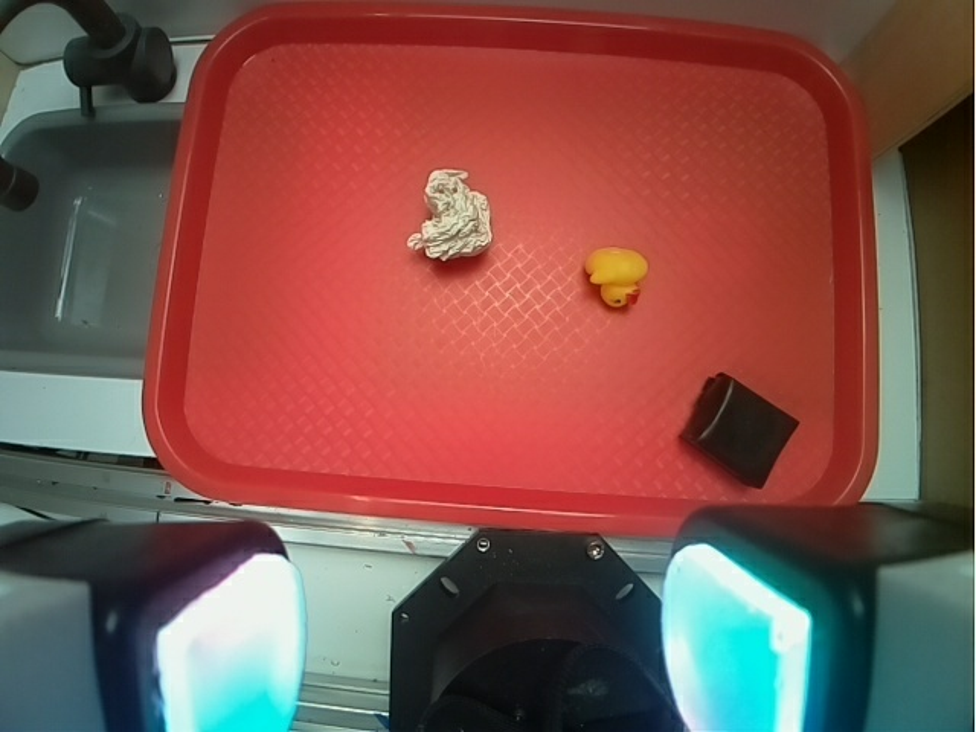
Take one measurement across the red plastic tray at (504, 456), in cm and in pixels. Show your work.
True size ≈ 41.0 cm
Edges: (164, 240), (874, 294)
Apparent size = √((874 − 164)² + (294 − 240)²) = 712 px
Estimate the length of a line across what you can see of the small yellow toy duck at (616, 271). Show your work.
True size ≈ 3.3 cm
Edges: (616, 247), (616, 307)
Apparent size = 307 − 247 = 60 px
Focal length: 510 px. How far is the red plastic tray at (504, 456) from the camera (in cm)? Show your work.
Depth = focal length × true size / apparent size = 510 × 41.0 / 712 = 29.4 cm
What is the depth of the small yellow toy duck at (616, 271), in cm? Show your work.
Depth = focal length × true size / apparent size = 510 × 3.3 / 60 = 28.1 cm
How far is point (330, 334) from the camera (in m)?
0.288
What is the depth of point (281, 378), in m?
0.286
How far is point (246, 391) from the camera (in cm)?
28.6
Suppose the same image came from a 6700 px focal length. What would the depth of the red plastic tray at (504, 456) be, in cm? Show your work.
Depth = focal length × true size / apparent size = 6700 × 41.0 / 712 = 385.8 cm
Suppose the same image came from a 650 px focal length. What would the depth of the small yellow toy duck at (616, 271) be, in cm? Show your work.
Depth = focal length × true size / apparent size = 650 × 3.3 / 60 = 35.8 cm
